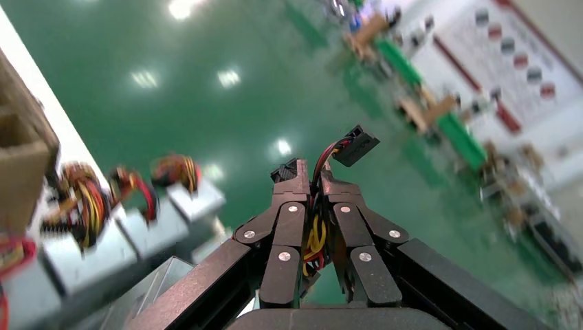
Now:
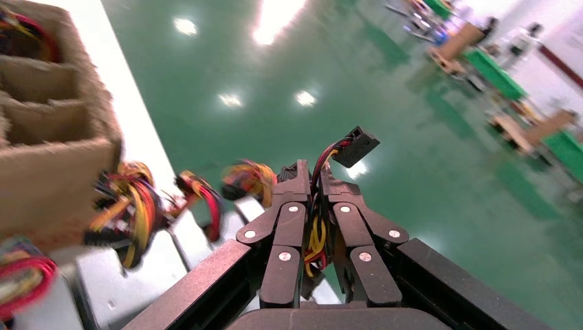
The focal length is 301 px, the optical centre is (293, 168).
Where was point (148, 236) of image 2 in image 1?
[100, 225]
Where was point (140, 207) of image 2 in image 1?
[90, 201]
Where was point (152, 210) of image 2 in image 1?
[101, 205]
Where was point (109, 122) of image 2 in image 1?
[44, 128]
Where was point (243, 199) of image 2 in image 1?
[173, 189]
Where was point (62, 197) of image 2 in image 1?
[2, 197]
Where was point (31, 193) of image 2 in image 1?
out of view
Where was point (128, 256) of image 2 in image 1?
[85, 240]
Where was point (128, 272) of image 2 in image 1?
[85, 250]
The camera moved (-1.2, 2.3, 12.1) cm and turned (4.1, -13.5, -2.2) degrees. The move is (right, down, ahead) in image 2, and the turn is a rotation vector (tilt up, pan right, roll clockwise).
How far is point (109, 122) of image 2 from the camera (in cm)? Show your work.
In image 1: (44, 128)
Lens distortion: small
Corrected for the turn = (44, 128) rotated by (-4.1, 13.5, 2.2) degrees = (148, 147)
Disparity in x = 148 - 109 = 39 px
Pixels from centre = 148 - 293 = -145 px
Depth = (focal length * move right - pixels from centre * move ahead) / disparity = (301 * (-1.2) - (-145) * 12.1) / 39 = (-361.2 - (-1754.5)) / 39 = 1393.3 / 39 = 35.7 cm
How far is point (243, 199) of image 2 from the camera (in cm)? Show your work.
In image 1: (173, 189)
Lens distortion: small
Corrected for the turn = (173, 189) rotated by (-4.1, 13.5, 2.2) degrees = (248, 206)
Disparity in y = 206 - 199 = 7 px, too small to triangulate
Estimated depth ~ 38.6 cm
